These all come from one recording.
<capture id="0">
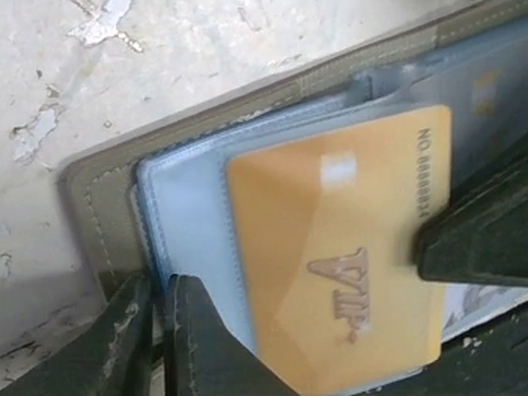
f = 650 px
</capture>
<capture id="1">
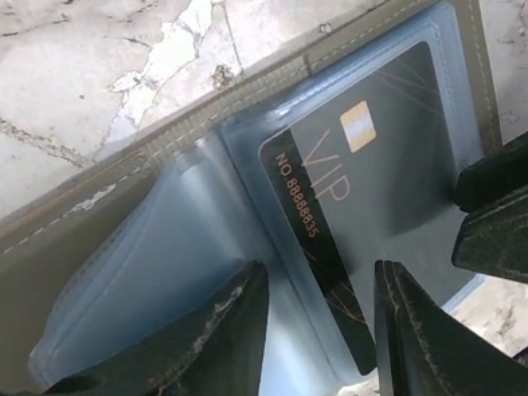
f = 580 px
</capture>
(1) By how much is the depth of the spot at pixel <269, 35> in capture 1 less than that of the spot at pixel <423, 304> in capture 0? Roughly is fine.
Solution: 5 centimeters.
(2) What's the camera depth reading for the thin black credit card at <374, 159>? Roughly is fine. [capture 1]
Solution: 15 centimeters.
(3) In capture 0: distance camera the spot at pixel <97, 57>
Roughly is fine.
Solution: 13 centimeters.
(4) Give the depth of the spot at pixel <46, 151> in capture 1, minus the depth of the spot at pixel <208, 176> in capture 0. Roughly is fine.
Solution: -3 centimeters.
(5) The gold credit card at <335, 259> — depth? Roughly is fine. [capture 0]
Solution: 17 centimeters.
